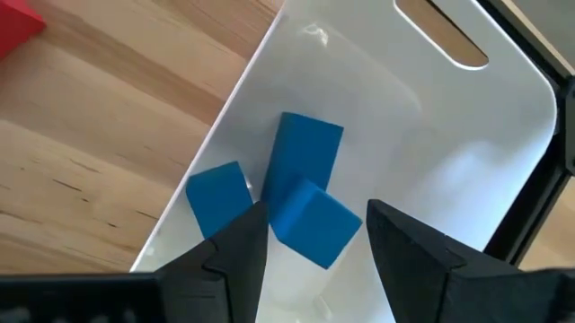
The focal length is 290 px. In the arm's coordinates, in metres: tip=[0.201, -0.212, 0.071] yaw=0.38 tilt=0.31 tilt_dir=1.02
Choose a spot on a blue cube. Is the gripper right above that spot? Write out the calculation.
Blue cube: at (308, 137)
Where the gripper would land: (287, 178)
Offset right in the image ≈ 0.012 m
Offset up in the image ≈ 0.022 m
Image right, in the arm's axes = (cos(yaw), sin(yaw)) = (cos(0.38), sin(0.38)) = (0.929, 0.371)
Image up, in the arm's axes = (-sin(yaw), cos(yaw)) = (-0.371, 0.929)
Move = offset right * image right + offset up * image up = 0.012 * (0.929, 0.371) + 0.022 * (-0.371, 0.929) = (0.003, 0.025) m
Target = tip + move = (0.201, -0.212) + (0.003, 0.025) = (0.204, -0.187) m
Distance to move = sqrt(0.003^2 + 0.025^2) = 0.025 m
Lined up (within 0.02 m)? 0.025 >= 0.02, so no
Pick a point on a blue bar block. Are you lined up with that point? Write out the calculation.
Blue bar block: at (216, 187)
Where the gripper would land: (287, 178)
Offset right in the image ≈ -0.039 m
Offset up in the image ≈ -0.003 m
Image right, in the arm's axes = (cos(yaw), sin(yaw)) = (cos(0.38), sin(0.38)) = (0.929, 0.371)
Image up, in the arm's axes = (-sin(yaw), cos(yaw)) = (-0.371, 0.929)
Move = offset right * image right + offset up * image up = -0.039 * (0.929, 0.371) + (-0.003) * (-0.371, 0.929) = (-0.035, -0.017) m
Target = tip + move = (0.201, -0.212) + (-0.035, -0.017) = (0.166, -0.229) m
Distance to move = sqrt((-0.035)^2 + (-0.017)^2) = 0.039 m
Lined up (within 0.02 m)? 0.039 >= 0.02, so no
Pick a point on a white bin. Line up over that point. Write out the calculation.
White bin: at (447, 122)
Where the gripper would land: (287, 178)
Offset right in the image ≈ 0.115 m
Offset up in the image ≈ 0.030 m
Image right, in the arm's axes = (cos(yaw), sin(yaw)) = (cos(0.38), sin(0.38)) = (0.929, 0.371)
Image up, in the arm's axes = (-sin(yaw), cos(yaw)) = (-0.371, 0.929)
Move = offset right * image right + offset up * image up = 0.115 * (0.929, 0.371) + 0.030 * (-0.371, 0.929) = (0.096, 0.071) m
Target = tip + move = (0.201, -0.212) + (0.096, 0.071) = (0.297, -0.141) m
Distance to move = sqrt(0.096^2 + 0.071^2) = 0.119 m
Lined up to begin with (within 0.02 m)? 0.119 >= 0.02, so no
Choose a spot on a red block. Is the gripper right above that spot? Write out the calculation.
Red block: at (22, 23)
Where the gripper would land: (287, 178)
Offset right in the image ≈ -0.119 m
Offset up in the image ≈ 0.076 m
Image right, in the arm's axes = (cos(yaw), sin(yaw)) = (cos(0.38), sin(0.38)) = (0.929, 0.371)
Image up, in the arm's axes = (-sin(yaw), cos(yaw)) = (-0.371, 0.929)
Move = offset right * image right + offset up * image up = -0.119 * (0.929, 0.371) + 0.076 * (-0.371, 0.929) = (-0.139, 0.026) m
Target = tip + move = (0.201, -0.212) + (-0.139, 0.026) = (0.062, -0.186) m
Distance to move = sqrt((-0.139)^2 + 0.026^2) = 0.141 m
Lined up (within 0.02 m)? 0.141 >= 0.02, so no
